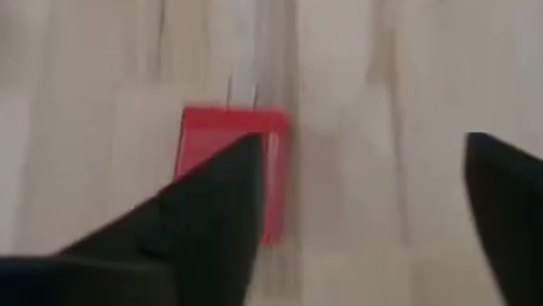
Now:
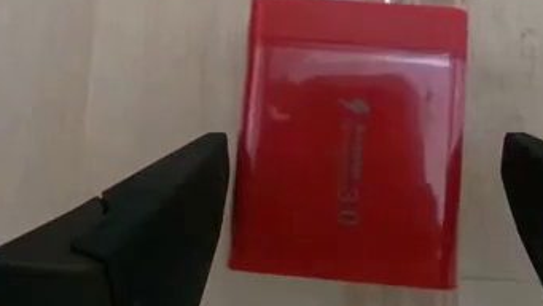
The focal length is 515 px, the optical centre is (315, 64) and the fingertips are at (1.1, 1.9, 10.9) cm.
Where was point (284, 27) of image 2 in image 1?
[197, 120]
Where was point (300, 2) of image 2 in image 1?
[204, 108]
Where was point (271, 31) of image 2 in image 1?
[191, 122]
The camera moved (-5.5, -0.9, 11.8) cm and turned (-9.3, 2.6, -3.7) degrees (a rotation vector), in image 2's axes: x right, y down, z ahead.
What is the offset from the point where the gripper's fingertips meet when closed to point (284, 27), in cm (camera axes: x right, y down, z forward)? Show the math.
Match in image 1: (197, 120)
Lens distortion: small
Corrected for the turn = (197, 120) rotated by (9.3, -2.6, 3.7) degrees = (172, 28)
Parallax in x = 172 − 284 = -112 px
Pixels from centre = 172 − 315 = -143 px
Depth = (focal length × move right − pixels from centre × move ahead) / parallax = (515 × (-5.5) − (-143) × 11.8) / (-112) = (-2832.5 − (-1687.4)) / (-112) = -1145.1 / (-112) = 10.2 cm
Right of the camera = (x − centre x) × depth / focal length = (284 − 315) × 10.2 / 515 = -0.6 cm
Down from the camera = (y − centre y) × depth / focal length = (27 − 64) × 10.2 / 515 = -0.7 cm
From the fingertips = (right, down, depth) − fingertips = (-0.6, -0.7, 10.2) − (1.1, 1.9, 10.9) = (-1.7, -2.6, -0.7) cm
If I closed now, would that point be between the fingertips? no
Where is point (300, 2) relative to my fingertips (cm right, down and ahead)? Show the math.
Match in image 1: (204, 108)
Lens distortion: small
Corrected for the turn = (204, 108) rotated by (9.3, -2.6, 3.7) degrees = (179, 16)
Parallax in x = 179 − 300 = -121 px
Pixels from centre = 179 − 315 = -136 px
Depth = (focal length × move right − pixels from centre × move ahead) / parallax = (515 × (-5.5) − (-136) × 11.8) / (-121) = (-2832.5 − (-1604.8)) / (-121) = -1227.7 / (-121) = 10.1 cm
Right of the camera = (x − centre x) × depth / focal length = (300 − 315) × 10.1 / 515 = -0.3 cm
Down from the camera = (y − centre y) × depth / focal length = (2 − 64) × 10.1 / 515 = -1.2 cm
From the fingertips = (right, down, depth) − fingertips = (-0.3, -1.2, 10.1) − (1.1, 1.9, 10.9) = (-1.4, -3.1, -0.8) cm
If I closed now, would that point be between the fingertips? no
